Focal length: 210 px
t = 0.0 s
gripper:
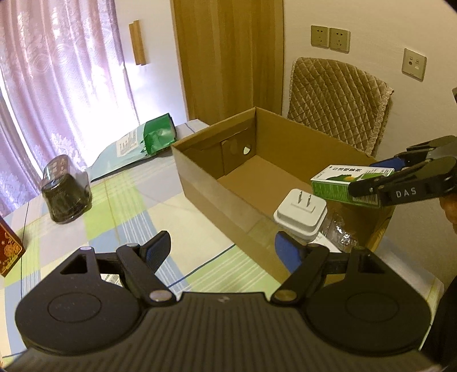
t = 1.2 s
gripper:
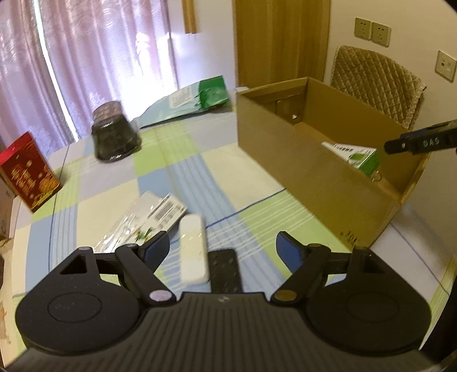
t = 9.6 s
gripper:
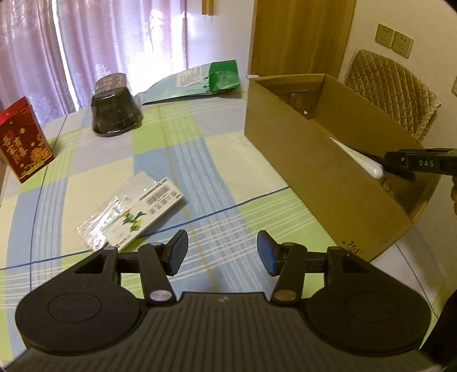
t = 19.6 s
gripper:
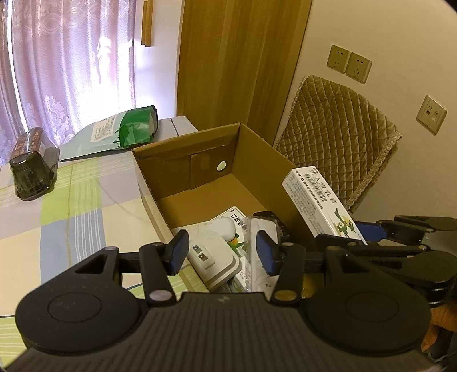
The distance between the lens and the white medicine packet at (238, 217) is 341 mm.
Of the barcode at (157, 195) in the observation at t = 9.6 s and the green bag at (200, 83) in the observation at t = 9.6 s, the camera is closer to the barcode.
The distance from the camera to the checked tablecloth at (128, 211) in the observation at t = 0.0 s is 414 mm.
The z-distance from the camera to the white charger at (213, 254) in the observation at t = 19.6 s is 232 mm.
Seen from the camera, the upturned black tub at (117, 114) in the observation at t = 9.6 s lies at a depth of 405 mm.
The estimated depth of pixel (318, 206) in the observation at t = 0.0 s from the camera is 261 mm.
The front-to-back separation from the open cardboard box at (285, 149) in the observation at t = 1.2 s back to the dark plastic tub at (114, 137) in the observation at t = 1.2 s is 119 mm.
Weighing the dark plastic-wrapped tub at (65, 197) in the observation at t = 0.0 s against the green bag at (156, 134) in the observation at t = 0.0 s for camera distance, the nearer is the dark plastic-wrapped tub.
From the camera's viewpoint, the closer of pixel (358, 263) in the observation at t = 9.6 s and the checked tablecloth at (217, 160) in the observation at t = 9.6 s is pixel (358, 263) in the observation at t = 9.6 s.
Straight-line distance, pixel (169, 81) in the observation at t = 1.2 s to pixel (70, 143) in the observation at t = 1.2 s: 825 mm.
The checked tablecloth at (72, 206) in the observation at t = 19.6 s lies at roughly 350 mm from the camera.
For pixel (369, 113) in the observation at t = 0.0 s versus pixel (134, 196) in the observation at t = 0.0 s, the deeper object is pixel (369, 113) in the observation at t = 0.0 s.
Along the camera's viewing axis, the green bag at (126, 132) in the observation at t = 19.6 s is 463 mm out.
